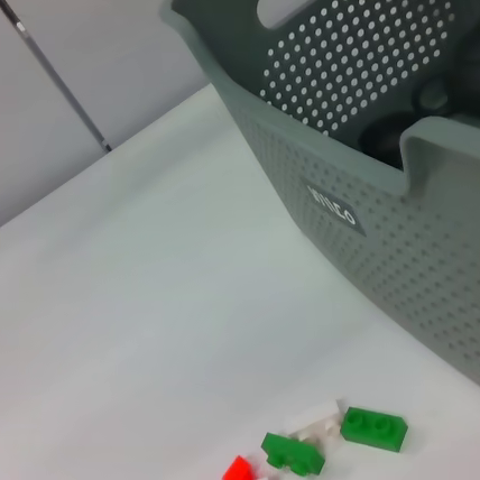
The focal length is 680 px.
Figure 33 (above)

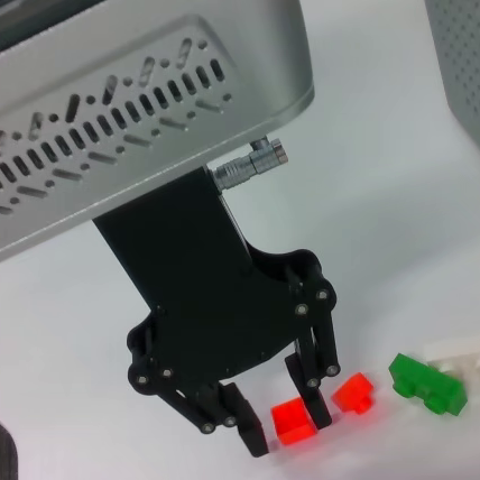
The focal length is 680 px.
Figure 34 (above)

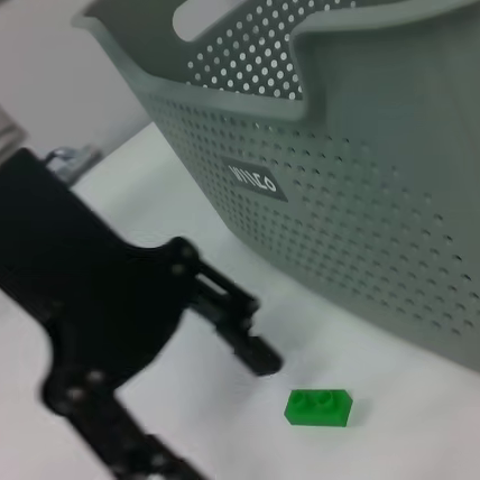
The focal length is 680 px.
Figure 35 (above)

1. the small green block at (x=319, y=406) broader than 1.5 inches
No.
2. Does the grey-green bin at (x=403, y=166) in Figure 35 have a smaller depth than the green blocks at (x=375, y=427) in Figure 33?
Yes.
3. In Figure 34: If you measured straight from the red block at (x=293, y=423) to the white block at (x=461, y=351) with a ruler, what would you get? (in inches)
3 inches.
